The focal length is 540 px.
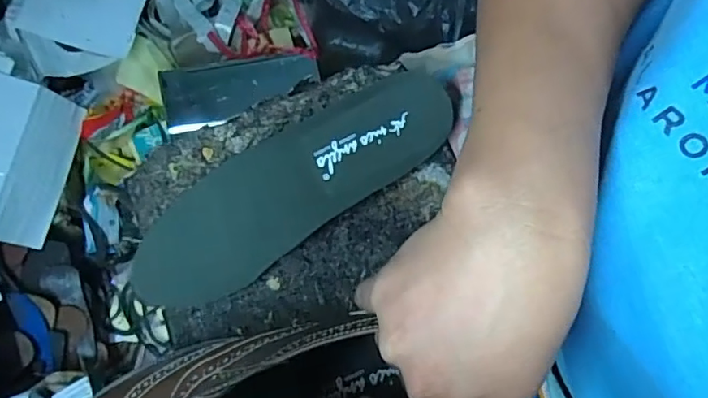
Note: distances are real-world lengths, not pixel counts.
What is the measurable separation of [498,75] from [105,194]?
757 mm

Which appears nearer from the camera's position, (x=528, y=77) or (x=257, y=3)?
(x=528, y=77)

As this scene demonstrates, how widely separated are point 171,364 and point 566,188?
25.6 centimetres

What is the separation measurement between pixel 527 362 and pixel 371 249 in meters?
0.18

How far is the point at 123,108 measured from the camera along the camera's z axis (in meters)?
0.82

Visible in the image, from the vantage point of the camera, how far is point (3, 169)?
0.71m

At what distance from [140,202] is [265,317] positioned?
5.37 inches

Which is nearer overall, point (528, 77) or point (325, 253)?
point (528, 77)

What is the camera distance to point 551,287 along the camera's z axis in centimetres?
21.0

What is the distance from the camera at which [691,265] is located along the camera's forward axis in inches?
9.15

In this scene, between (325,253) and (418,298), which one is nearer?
(418,298)

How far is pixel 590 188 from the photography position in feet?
0.69

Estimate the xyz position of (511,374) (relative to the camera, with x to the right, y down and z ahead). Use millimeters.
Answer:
(64, 71, 220)

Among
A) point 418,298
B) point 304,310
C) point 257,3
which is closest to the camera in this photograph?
point 418,298

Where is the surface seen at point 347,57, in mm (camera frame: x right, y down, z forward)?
(-9, -206, 788)

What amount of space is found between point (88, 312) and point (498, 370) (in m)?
0.72

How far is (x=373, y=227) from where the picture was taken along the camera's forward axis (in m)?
0.39

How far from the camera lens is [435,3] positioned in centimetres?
72.5

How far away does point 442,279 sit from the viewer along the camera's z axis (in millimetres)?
223

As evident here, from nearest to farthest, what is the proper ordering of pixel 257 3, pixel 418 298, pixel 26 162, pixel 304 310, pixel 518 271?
1. pixel 518 271
2. pixel 418 298
3. pixel 304 310
4. pixel 26 162
5. pixel 257 3

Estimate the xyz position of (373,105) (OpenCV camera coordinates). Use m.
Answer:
(0.014, -0.068, 0.395)

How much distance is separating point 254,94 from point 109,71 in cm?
24.0

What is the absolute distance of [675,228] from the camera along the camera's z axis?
23.5cm
